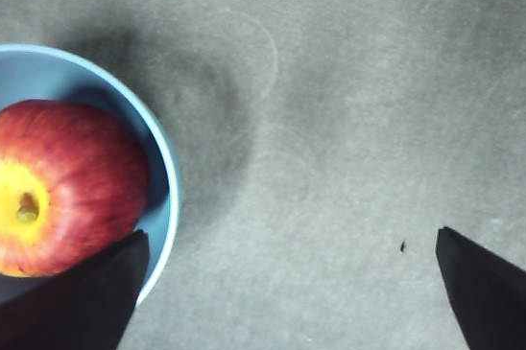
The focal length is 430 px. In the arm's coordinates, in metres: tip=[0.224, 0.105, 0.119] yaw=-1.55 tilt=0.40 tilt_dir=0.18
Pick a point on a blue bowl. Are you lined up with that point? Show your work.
Blue bowl: pixel (15, 72)
Going straight down, the gripper lands at: (306, 200)
Error right in the image ≈ -0.121 m
Error up in the image ≈ 0.057 m
Image right, in the arm's axes = (cos(yaw), sin(yaw)) = (cos(-1.55), sin(-1.55)) = (0.021, -1.000)
Image up, in the arm's axes = (-sin(yaw), cos(yaw)) = (1.000, 0.021)
Move = error right * image right + error up * image up = -0.121 * (0.021, -1.000) + 0.057 * (1.000, 0.021) = (0.054, 0.122) m
New position = tip + move = (0.224, 0.105) + (0.054, 0.122) = (0.278, 0.227) m
Length of the move = sqrt(0.054^2 + 0.122^2) = 0.133 m
Lined up (within 0.02 m)? 0.133 >= 0.02, so no
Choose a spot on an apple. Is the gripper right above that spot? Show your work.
Apple: pixel (65, 171)
Going straight down, the gripper lands at: (306, 200)
Error right in the image ≈ -0.085 m
Error up in the image ≈ 0.017 m
Image right, in the arm's axes = (cos(yaw), sin(yaw)) = (cos(-1.55), sin(-1.55)) = (0.021, -1.000)
Image up, in the arm's axes = (-sin(yaw), cos(yaw)) = (1.000, 0.021)
Move = error right * image right + error up * image up = -0.085 * (0.021, -1.000) + 0.017 * (1.000, 0.021) = (0.015, 0.085) m
New position = tip + move = (0.224, 0.105) + (0.015, 0.085) = (0.239, 0.190) m
Length of the move = sqrt(0.015^2 + 0.085^2) = 0.086 m
Lined up (within 0.02 m)? 0.086 >= 0.02, so no
